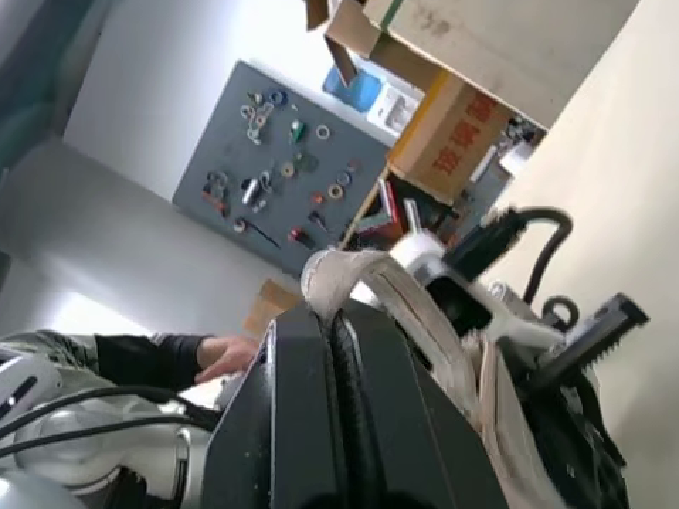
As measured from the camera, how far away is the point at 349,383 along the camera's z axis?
73 mm

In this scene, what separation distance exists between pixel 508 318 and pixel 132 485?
0.768ft

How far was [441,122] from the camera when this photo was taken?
1.27 m

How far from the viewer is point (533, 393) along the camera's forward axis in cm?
21.0

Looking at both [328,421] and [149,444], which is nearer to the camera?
[328,421]

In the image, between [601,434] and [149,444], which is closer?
[601,434]

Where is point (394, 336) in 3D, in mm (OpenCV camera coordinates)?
(8, 11, 78)

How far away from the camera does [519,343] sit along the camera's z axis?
22.4cm

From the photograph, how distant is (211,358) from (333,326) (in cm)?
84.6

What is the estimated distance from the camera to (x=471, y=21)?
3.016 ft

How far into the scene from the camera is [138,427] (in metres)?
0.33

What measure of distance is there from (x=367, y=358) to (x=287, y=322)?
1.5 cm

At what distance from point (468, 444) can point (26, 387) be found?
1.125 feet

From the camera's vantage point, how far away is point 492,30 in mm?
919

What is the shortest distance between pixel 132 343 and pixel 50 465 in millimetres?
648

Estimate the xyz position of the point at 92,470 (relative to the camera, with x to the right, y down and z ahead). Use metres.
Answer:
(-0.139, 0.121, 0.301)

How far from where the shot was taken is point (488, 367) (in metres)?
0.12

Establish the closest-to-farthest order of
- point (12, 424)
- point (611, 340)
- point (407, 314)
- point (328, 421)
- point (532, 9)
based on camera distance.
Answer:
point (328, 421)
point (407, 314)
point (611, 340)
point (12, 424)
point (532, 9)

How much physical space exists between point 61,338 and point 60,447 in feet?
2.10

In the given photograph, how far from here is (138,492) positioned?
315 mm

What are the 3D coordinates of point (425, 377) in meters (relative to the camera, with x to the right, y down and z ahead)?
(0.011, 0.016, 0.072)

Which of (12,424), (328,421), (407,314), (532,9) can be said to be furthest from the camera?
(532,9)
